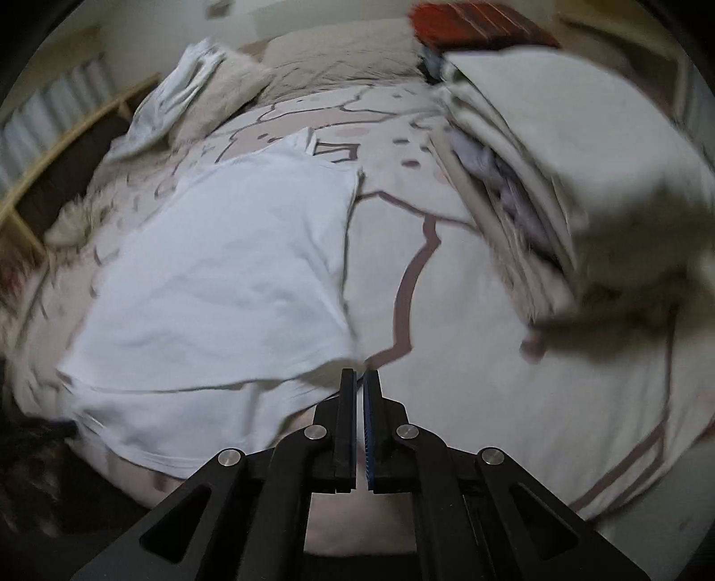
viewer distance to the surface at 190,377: 18.9 cm
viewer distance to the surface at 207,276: 25.9 cm
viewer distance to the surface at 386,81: 57.6 cm
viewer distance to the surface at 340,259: 24.0 cm
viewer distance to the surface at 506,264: 21.1 cm
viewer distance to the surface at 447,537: 3.8 cm
